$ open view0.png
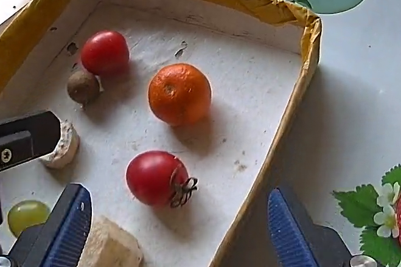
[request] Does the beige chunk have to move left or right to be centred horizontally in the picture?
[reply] right
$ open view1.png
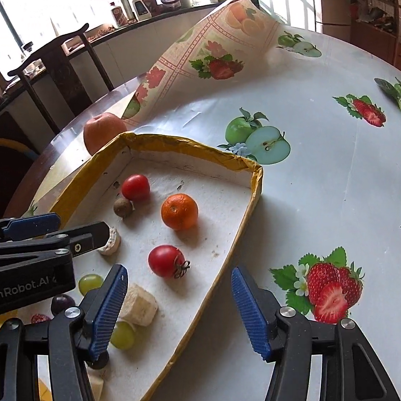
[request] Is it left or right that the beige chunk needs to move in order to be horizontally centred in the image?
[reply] right
